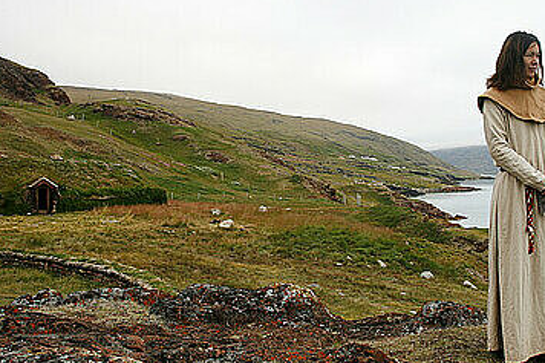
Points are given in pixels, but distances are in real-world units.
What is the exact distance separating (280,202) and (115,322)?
38937 mm

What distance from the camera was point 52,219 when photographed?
83.2ft

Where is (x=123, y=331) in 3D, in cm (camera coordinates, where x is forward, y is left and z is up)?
(719, 210, -211)

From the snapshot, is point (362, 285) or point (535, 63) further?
point (362, 285)

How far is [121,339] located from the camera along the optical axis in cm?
634

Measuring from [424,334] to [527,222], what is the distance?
7.64ft

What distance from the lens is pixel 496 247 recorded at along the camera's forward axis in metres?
5.70

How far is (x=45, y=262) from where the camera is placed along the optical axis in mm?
14251

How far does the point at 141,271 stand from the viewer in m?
13.7

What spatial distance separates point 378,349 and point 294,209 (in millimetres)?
32295

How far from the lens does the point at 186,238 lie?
21631mm

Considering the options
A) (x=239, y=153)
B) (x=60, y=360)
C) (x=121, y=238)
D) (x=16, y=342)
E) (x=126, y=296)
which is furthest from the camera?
(x=239, y=153)

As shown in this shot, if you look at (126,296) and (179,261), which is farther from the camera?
(179,261)

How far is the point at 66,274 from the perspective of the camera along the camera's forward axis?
45.5 ft

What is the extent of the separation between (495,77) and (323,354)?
397cm

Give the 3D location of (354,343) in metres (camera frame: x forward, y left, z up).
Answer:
(6.15, -1.02, -1.99)

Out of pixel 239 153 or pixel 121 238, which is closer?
pixel 121 238

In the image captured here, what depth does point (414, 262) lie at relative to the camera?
21.5m

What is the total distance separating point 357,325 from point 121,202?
26.4m

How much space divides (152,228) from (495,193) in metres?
19.3

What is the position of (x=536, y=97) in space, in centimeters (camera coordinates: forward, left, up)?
(574, -317, 101)

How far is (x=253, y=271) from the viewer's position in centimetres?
1653

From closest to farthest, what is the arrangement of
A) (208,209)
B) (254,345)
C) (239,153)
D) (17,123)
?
(254,345), (208,209), (17,123), (239,153)
